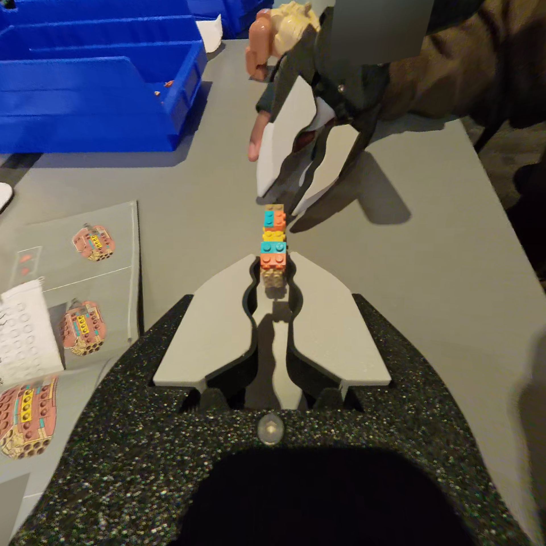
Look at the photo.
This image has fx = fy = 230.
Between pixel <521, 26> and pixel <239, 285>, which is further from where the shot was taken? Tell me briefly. Pixel <521, 26>.
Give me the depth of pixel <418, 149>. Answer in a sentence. That's 286 millimeters.
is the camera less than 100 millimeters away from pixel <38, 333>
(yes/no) no
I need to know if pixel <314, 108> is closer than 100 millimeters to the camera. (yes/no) no
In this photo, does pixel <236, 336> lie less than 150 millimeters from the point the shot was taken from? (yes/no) yes
